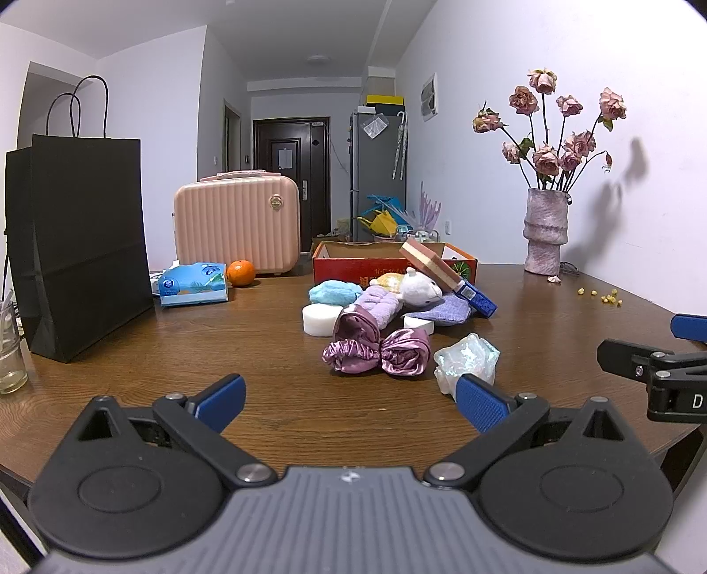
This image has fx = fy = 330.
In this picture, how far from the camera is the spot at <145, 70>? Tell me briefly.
Roughly 2.16 meters from the viewpoint.
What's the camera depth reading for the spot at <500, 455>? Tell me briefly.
The depth is 0.06 meters.
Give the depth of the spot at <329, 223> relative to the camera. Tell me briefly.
It's 5.06 meters away.
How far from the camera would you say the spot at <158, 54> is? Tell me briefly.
Looks like 2.13 meters.
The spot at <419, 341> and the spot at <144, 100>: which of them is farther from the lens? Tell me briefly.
The spot at <144, 100>, by depth.
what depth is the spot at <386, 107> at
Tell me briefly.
Around 3.04 meters.
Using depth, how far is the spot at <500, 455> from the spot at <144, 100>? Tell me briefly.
Somewhere around 3.52 meters.
